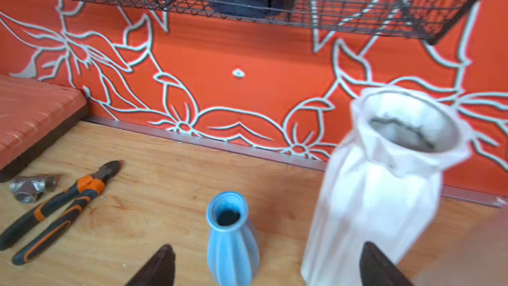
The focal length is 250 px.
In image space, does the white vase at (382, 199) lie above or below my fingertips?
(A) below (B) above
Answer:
(B) above
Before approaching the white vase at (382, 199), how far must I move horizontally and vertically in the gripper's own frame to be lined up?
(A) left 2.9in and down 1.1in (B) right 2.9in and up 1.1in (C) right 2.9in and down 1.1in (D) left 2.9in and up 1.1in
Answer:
(C) right 2.9in and down 1.1in
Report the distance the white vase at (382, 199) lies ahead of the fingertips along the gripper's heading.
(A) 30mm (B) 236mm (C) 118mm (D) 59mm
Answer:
(D) 59mm
